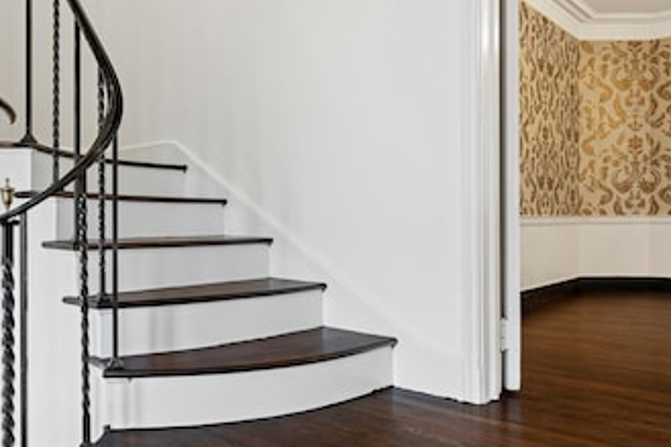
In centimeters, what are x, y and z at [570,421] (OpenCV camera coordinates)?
(73, 62, 227)

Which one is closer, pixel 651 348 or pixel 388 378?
pixel 388 378

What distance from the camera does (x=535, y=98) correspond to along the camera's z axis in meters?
5.07

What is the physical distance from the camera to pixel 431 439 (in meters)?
2.04

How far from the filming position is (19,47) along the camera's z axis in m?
3.69

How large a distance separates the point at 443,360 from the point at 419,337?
0.39 feet

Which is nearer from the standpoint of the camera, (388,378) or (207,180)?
(388,378)

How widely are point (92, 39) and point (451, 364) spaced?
163 cm

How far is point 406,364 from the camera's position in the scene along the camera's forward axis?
256 cm

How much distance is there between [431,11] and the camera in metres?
2.46

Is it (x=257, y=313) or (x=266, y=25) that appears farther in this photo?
(x=266, y=25)

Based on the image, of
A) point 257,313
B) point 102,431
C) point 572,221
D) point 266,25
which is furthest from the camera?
point 572,221

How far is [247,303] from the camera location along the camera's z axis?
2.46 m

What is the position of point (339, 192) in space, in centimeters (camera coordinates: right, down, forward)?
(1, -13, 276)

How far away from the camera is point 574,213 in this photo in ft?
19.5

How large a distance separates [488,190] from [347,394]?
0.86 metres

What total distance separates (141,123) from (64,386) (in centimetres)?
204

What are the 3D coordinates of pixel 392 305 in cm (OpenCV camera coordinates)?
(20, 31, 260)

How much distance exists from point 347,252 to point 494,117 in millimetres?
765

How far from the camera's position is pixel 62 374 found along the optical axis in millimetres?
2080

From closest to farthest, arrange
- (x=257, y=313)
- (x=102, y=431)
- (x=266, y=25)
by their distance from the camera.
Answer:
(x=102, y=431)
(x=257, y=313)
(x=266, y=25)

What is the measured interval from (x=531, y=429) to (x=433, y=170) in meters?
0.91

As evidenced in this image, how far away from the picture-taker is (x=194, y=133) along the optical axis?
3.43m
